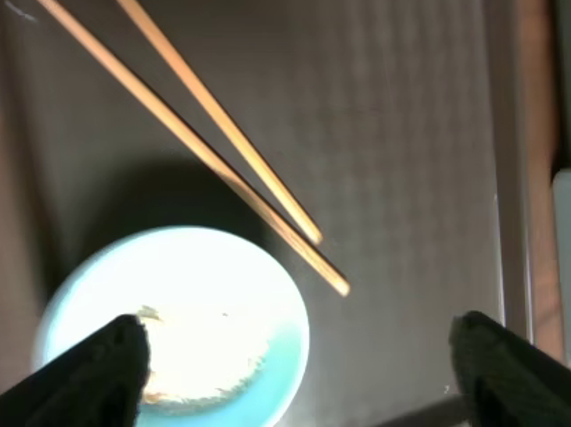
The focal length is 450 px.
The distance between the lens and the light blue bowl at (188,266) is 23.3 cm.
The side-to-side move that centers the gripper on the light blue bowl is 5.4 cm to the left.
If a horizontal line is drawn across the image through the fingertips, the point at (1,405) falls below it.
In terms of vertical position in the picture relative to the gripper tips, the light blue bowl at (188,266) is further up.
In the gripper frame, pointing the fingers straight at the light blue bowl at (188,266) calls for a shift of 5.4 cm to the left and 7.1 cm down.
